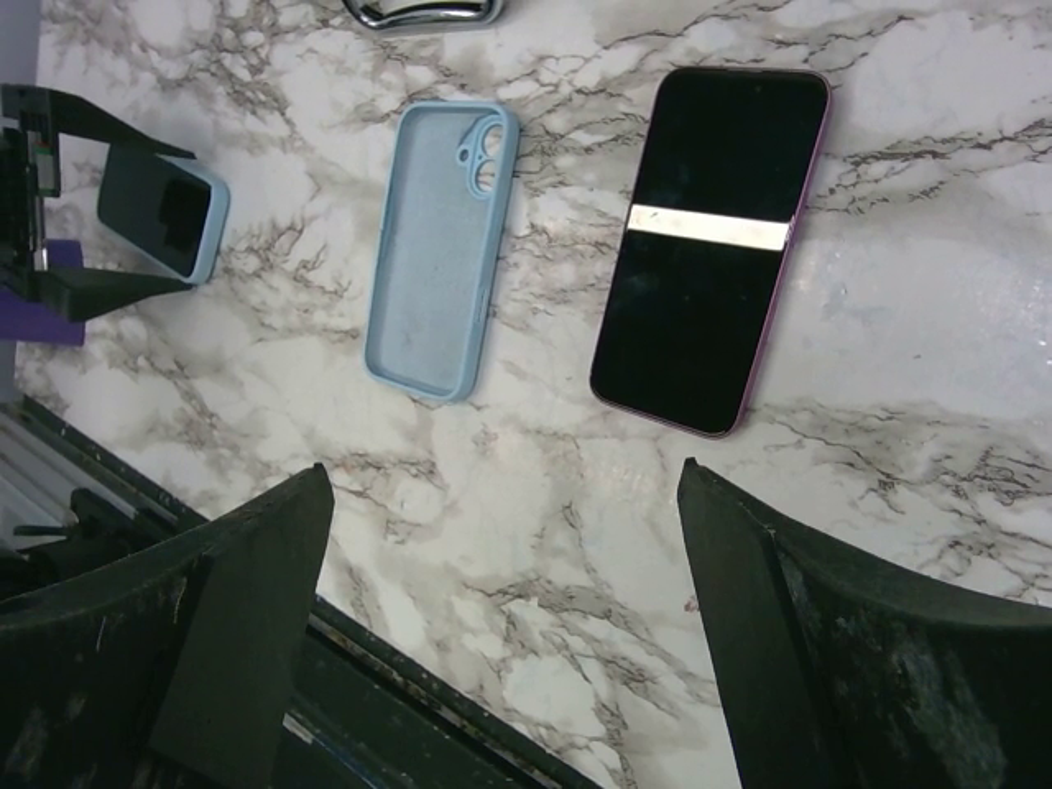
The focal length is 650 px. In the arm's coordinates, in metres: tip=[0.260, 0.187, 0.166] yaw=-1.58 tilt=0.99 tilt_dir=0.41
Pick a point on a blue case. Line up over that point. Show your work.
Blue case: pixel (451, 173)
Spot straight below the gripper: (697, 441)
Gap right in the picture ≈ -0.128 m
Gap up in the picture ≈ 0.137 m
Picture right, in the arm's axes = (cos(yaw), sin(yaw)) = (cos(-1.58), sin(-1.58)) = (-0.009, -1.000)
Picture up, in the arm's axes = (-sin(yaw), cos(yaw)) = (1.000, -0.009)
Move = gap right × picture right + gap up × picture up = -0.128 × (-0.009, -1.000) + 0.137 × (1.000, -0.009) = (0.138, 0.127) m
Target = tip + move = (0.260, 0.187) + (0.138, 0.127) = (0.398, 0.314) m
Distance to move = √(0.138² + 0.127²) = 0.188 m
Already lined up (within 0.02 m)? 0.188 ≥ 0.02, so no
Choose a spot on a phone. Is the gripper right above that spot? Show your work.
Phone: pixel (735, 132)
Spot straight below the gripper: (697, 441)
Gap right in the picture ≈ 0.020 m
Gap up in the picture ≈ 0.124 m
Picture right, in the arm's axes = (cos(yaw), sin(yaw)) = (cos(-1.58), sin(-1.58)) = (-0.009, -1.000)
Picture up, in the arm's axes = (-sin(yaw), cos(yaw)) = (1.000, -0.009)
Move = gap right × picture right + gap up × picture up = 0.020 × (-0.009, -1.000) + 0.124 × (1.000, -0.009) = (0.124, -0.021) m
Target = tip + move = (0.260, 0.187) + (0.124, -0.021) = (0.384, 0.166) m
Distance to move = √(0.124² + (-0.021)²) = 0.126 m
Lined up (within 0.02 m)? 0.126 ≥ 0.02, so no
